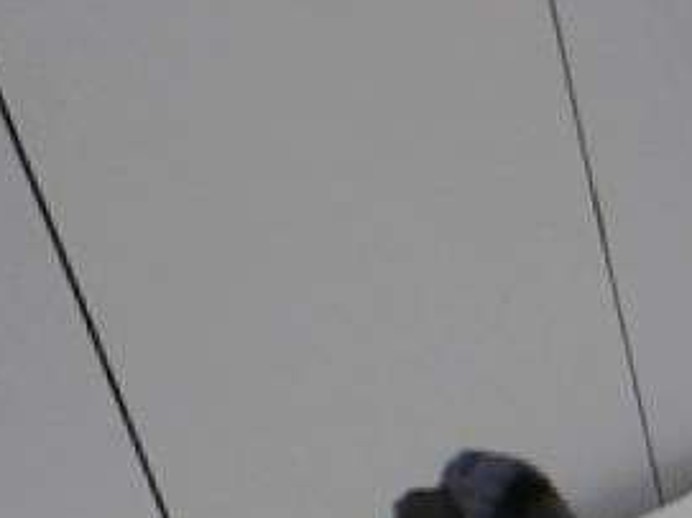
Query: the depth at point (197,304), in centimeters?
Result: Approximately 95.5 centimeters.
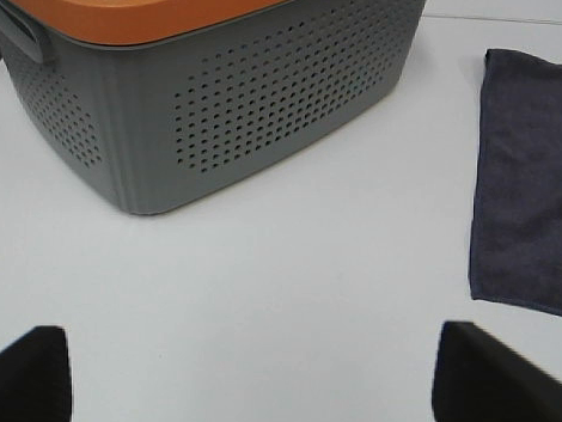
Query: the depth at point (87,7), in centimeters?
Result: Approximately 31.4 centimeters.
